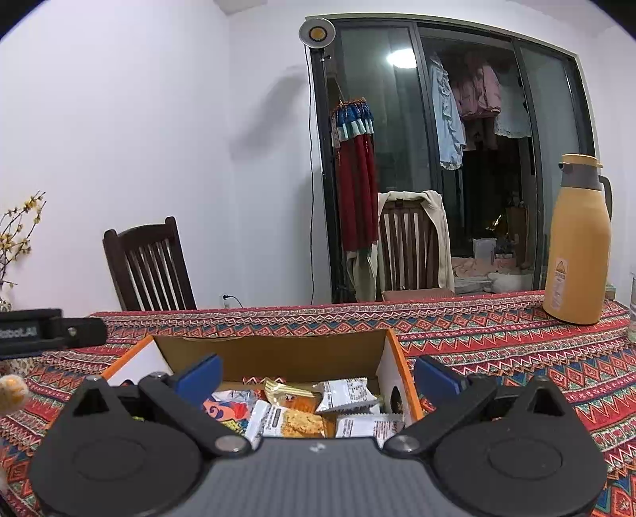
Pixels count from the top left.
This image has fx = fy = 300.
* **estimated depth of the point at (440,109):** 191.5 cm.
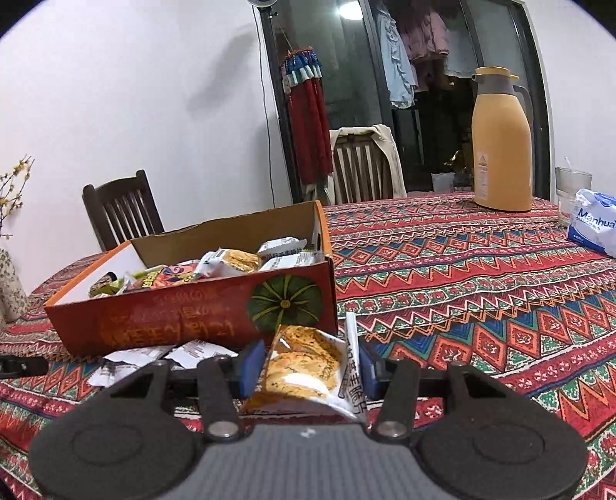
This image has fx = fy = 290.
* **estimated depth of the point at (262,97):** 161.9 cm.
